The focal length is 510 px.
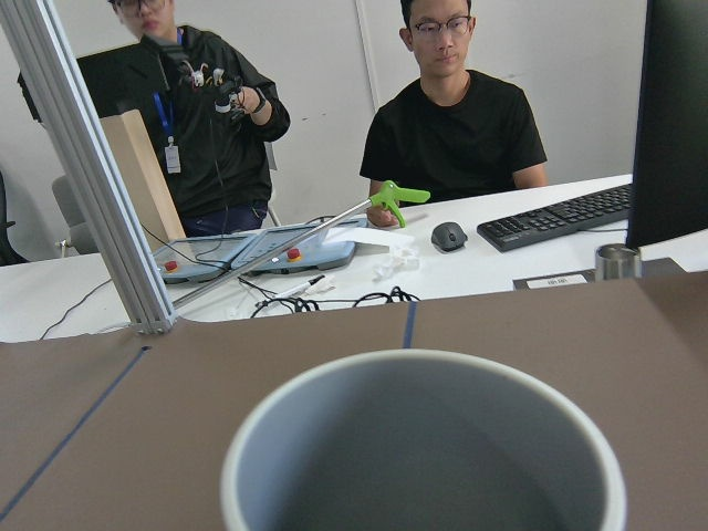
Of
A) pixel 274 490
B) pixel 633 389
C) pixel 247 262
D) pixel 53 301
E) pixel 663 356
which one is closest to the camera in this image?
pixel 274 490

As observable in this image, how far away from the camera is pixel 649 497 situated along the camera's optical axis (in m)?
0.386

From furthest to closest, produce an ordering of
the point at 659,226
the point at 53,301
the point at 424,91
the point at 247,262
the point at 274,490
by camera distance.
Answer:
the point at 424,91 > the point at 53,301 > the point at 247,262 > the point at 659,226 > the point at 274,490

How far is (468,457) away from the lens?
0.156 metres

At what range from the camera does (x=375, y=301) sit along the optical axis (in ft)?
2.835

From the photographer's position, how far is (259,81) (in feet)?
5.570

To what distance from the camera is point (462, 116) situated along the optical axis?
4.650ft

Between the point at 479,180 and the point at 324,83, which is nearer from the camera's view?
the point at 479,180

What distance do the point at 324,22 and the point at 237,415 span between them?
216.3 cm

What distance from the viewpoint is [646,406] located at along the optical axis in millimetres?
467

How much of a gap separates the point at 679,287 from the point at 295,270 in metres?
0.737

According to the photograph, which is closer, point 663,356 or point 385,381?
point 385,381

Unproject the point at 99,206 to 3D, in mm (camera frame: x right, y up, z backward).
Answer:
(-350, 79, -698)

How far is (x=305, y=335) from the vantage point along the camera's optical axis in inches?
27.70

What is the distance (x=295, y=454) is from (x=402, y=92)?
4.850 ft

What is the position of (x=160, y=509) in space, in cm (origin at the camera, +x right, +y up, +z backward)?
(-18.2, -23.0, -47.7)

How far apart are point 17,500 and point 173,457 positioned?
16.5 centimetres

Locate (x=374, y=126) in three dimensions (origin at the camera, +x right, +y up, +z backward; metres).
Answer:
(0.056, 0.407, -1.519)

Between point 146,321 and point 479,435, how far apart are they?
2.359 feet

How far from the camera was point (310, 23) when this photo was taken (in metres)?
2.334

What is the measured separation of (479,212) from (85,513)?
100.4 cm

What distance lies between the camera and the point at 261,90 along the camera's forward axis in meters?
1.708

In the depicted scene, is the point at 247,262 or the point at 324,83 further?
the point at 324,83
